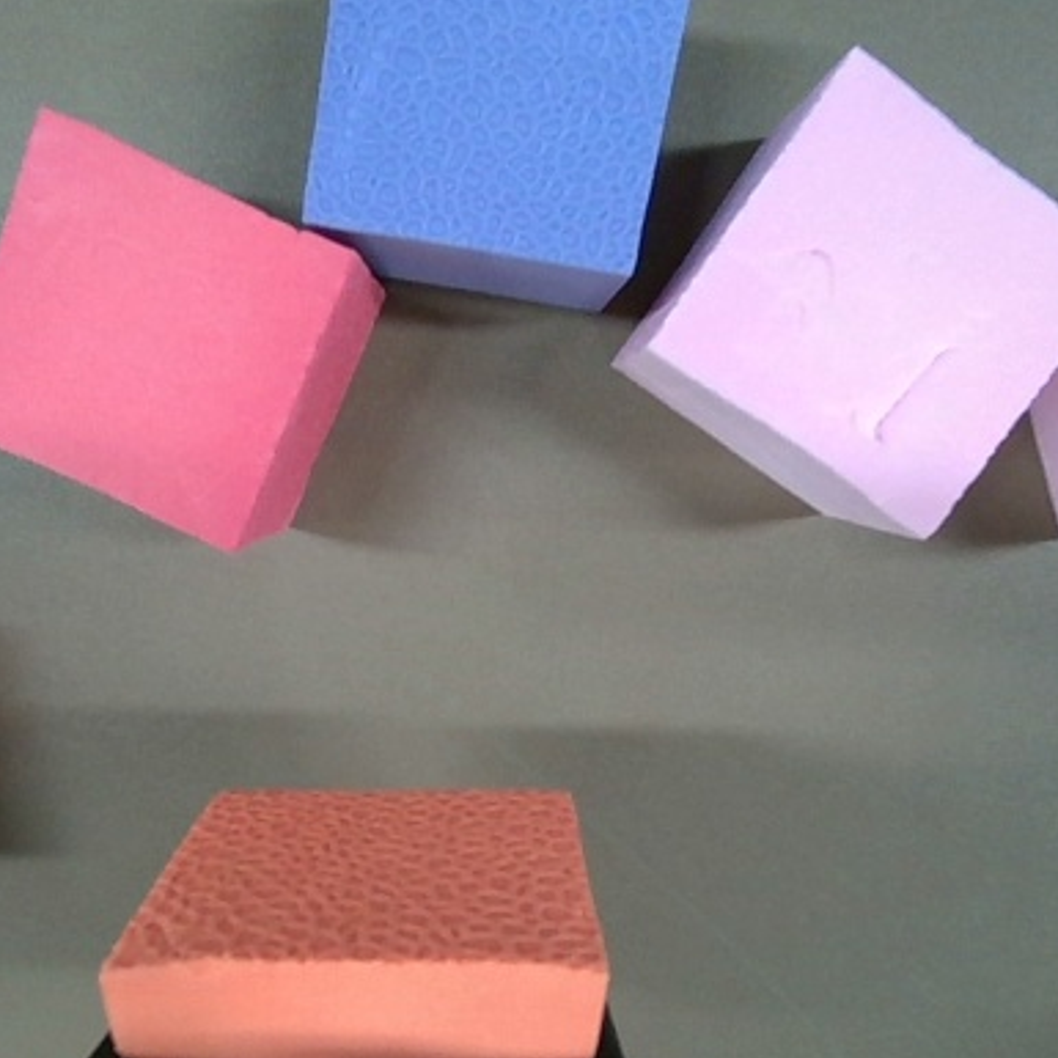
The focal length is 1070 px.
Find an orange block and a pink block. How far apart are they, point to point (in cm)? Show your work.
Orange block: at (353, 987), depth: about 12.8 cm
Pink block: at (169, 336), depth: about 19.3 cm
Gap in the image plane: about 10.6 cm
Depth gap = 19.3 - 12.8 = 6.5 cm
Distance = sqrt(gap in the image plane^2 + depth gap^2) = sqrt(10.6^2 + 6.5^2) = 12.4 cm
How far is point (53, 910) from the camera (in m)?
0.285
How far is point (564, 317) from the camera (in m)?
0.245
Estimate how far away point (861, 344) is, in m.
0.187
